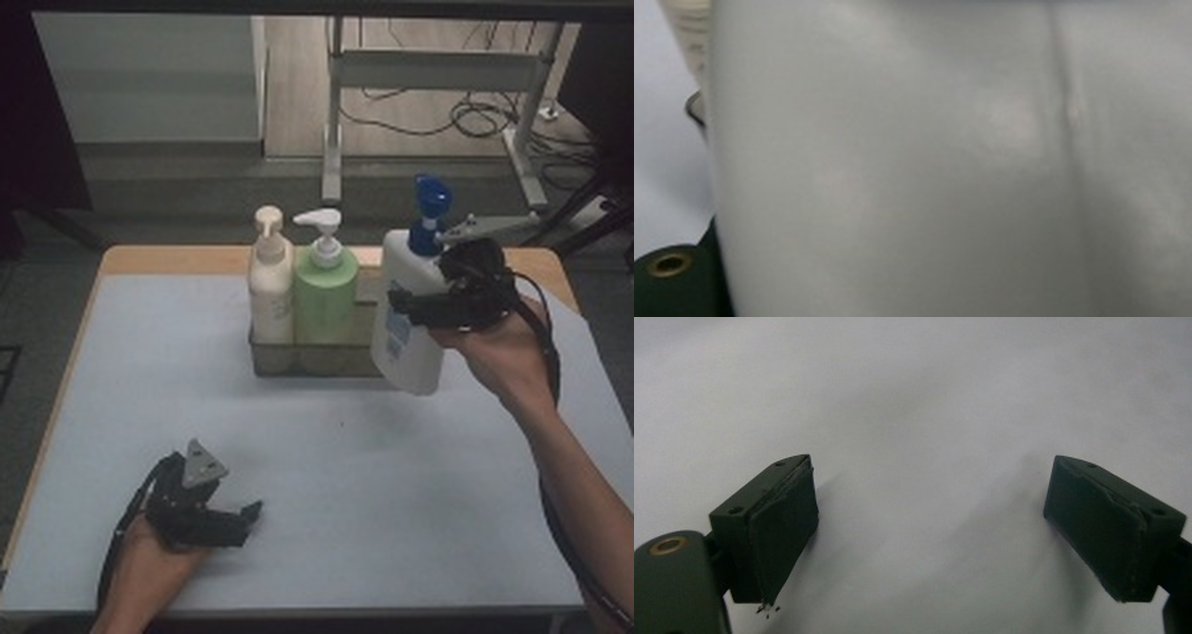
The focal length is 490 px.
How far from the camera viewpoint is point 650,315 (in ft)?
0.201

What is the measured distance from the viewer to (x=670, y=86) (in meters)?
0.397

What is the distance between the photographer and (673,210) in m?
0.333

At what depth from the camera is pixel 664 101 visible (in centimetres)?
38.7

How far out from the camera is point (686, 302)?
0.211 feet

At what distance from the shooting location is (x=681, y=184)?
1.132 ft

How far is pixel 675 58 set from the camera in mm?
414
